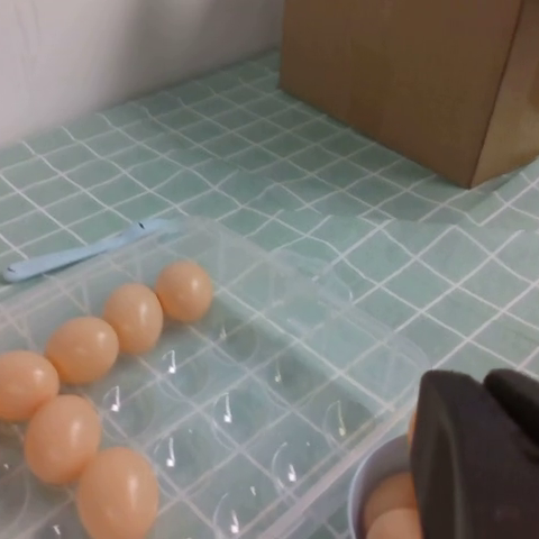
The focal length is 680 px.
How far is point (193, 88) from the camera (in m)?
0.849
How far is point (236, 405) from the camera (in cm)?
44.5
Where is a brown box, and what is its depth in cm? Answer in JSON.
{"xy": [462, 84], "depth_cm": 61.3}
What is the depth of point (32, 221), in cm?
61.8
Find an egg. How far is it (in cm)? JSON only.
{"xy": [118, 489], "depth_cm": 34.7}
